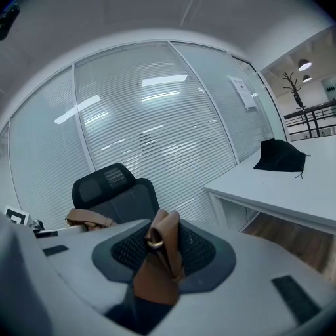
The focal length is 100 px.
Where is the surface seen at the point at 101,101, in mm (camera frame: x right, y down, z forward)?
(-474, -483, 557)

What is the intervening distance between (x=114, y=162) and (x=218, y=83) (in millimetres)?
1194

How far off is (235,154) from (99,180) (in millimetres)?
1047

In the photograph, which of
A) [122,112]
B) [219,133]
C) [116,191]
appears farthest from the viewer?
[219,133]

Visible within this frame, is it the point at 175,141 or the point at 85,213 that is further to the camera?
the point at 175,141

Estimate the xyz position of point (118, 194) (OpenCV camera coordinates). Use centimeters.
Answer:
(-28.5, 15.7, 52.1)

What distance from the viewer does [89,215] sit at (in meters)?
0.172

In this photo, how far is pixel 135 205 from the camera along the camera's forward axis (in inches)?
21.21

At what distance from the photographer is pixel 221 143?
757 mm

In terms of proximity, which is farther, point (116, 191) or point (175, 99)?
point (175, 99)

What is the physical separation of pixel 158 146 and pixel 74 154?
23.28 inches

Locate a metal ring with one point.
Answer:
(154, 244)

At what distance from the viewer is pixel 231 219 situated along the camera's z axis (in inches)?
31.86

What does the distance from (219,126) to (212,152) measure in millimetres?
253

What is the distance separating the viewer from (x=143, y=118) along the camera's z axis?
2.055ft

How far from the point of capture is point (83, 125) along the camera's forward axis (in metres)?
0.531

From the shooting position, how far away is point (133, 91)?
1.987 ft

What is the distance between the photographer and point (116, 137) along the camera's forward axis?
58.7 centimetres
